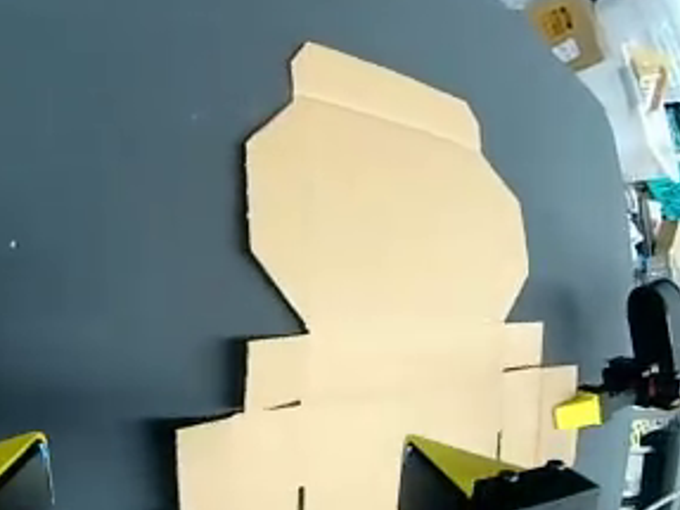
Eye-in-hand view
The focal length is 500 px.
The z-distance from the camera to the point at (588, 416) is 36.7 cm.
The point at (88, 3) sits 21.1 cm from the camera.
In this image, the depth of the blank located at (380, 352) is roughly 29.9 cm.
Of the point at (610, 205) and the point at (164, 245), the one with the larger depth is the point at (610, 205).
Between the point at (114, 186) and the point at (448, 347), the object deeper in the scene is the point at (448, 347).
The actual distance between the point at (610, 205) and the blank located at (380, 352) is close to 52.8 cm.
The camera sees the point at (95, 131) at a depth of 20.6 cm.
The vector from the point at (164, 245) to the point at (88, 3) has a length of 13.5 cm.
